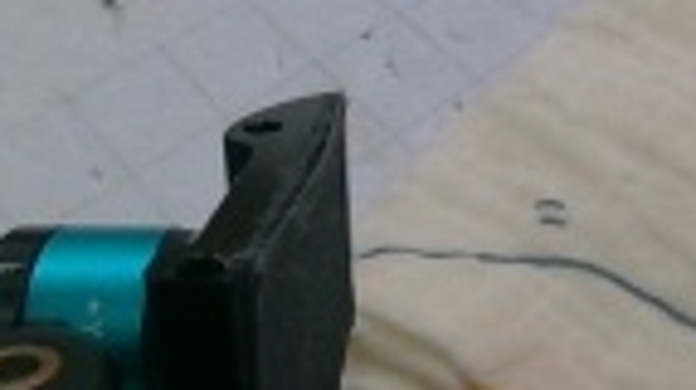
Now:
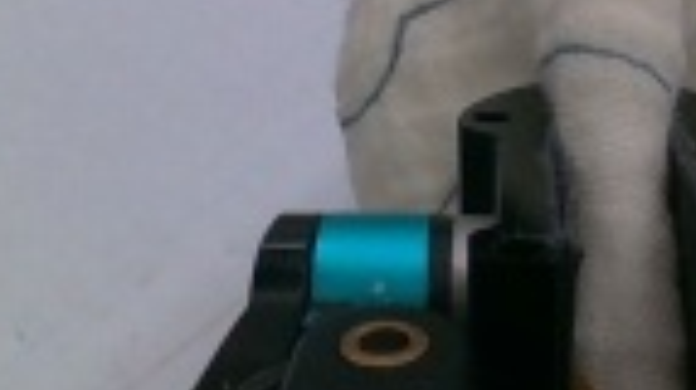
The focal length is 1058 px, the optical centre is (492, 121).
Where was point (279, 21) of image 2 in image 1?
out of view
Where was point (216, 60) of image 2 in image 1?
out of view
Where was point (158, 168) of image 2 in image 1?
out of view
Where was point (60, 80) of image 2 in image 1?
out of view
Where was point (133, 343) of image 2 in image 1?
out of view
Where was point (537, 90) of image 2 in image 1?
moved
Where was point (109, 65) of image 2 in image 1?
out of view
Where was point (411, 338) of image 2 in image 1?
on the gripper
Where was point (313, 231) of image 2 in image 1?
on the gripper
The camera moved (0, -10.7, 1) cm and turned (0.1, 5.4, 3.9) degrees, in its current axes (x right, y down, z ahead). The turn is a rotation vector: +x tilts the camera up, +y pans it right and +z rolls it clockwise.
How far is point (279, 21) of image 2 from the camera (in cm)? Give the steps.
In image 1: out of view, so can't triangulate
Depth by eye ≈ 29.5 cm
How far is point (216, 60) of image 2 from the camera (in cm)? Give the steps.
In image 1: out of view, so can't triangulate
Depth by eye ≈ 28.4 cm
